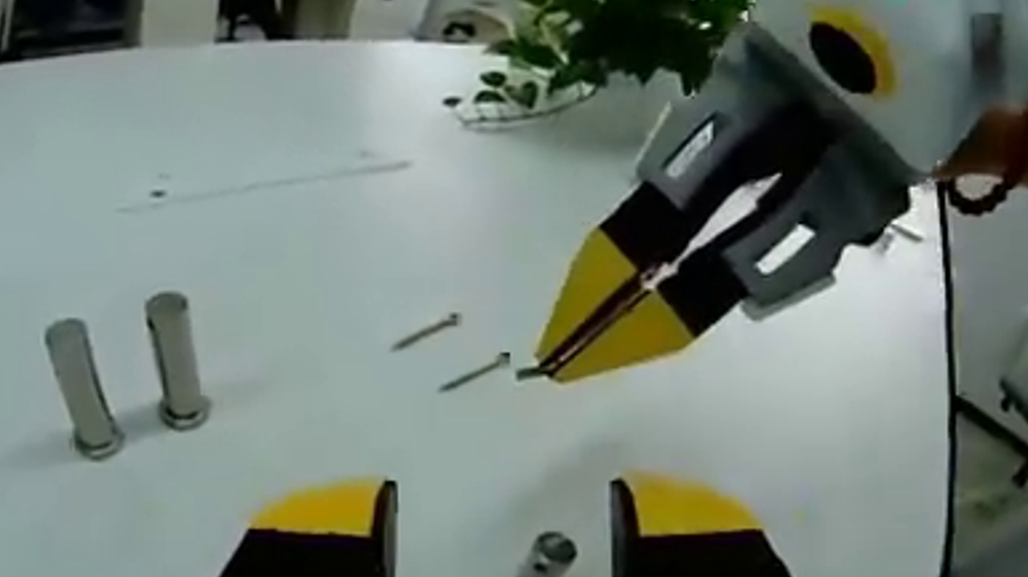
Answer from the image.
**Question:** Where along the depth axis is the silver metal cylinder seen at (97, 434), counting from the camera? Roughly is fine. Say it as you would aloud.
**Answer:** Nineteen centimetres

